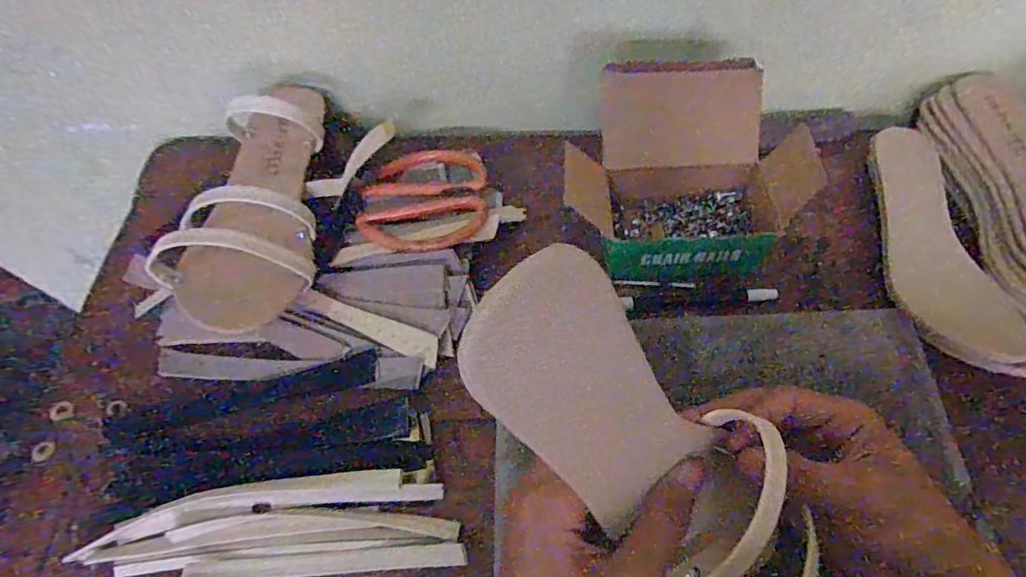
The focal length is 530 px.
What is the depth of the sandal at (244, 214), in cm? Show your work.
Edge pixels: (274, 88), (238, 337)
True size ≈ 18.0 cm
Apparent size = √((274 - 238)² + (337 - 88)²) = 252 px
Depth = focal length × true size / apparent size = 530 × 18.0 / 252 = 37.9 cm
